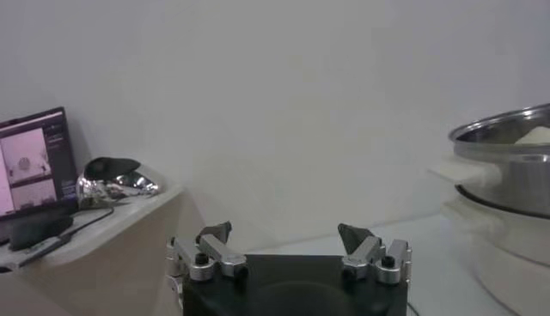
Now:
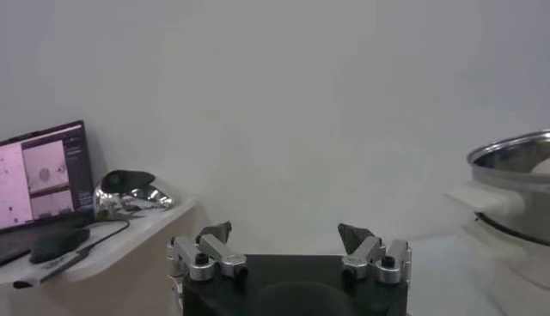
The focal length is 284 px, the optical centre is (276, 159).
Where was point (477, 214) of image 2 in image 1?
[456, 187]
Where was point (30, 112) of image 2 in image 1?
[6, 99]
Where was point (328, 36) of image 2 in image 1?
[313, 17]
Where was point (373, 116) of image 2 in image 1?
[359, 98]
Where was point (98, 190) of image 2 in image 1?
[81, 178]
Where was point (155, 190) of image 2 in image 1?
[141, 177]
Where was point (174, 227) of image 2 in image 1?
[160, 212]
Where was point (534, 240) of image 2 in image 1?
[511, 210]
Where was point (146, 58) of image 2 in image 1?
[127, 42]
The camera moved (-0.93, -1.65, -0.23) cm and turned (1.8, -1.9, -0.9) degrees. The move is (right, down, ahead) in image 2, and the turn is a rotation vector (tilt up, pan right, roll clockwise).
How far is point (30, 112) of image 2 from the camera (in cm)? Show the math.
Same point in image 1: (6, 99)
Lens distortion: small
Corrected for the turn = (6, 99) rotated by (-1.8, 1.9, 0.9) degrees = (26, 106)
Shift in y = 106 - 112 = -6 px, too small to triangulate
Estimated depth ≈ 76.1 cm
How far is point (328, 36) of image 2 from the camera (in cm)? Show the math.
Same point in image 1: (313, 17)
Lens distortion: small
Corrected for the turn = (313, 17) rotated by (-1.8, 1.9, 0.9) degrees = (324, 28)
Shift in y = 28 - 36 = -8 px, too small to triangulate
Estimated depth ≈ 62.0 cm
